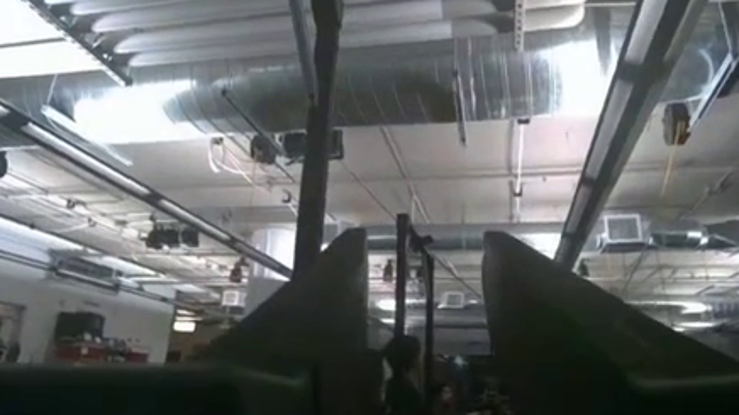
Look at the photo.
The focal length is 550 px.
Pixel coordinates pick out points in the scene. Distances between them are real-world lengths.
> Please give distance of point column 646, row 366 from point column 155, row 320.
4.6 m.
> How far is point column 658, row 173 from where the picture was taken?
2.8 m.
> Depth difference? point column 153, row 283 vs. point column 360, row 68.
2.6 m.
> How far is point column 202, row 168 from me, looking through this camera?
3.0 m.
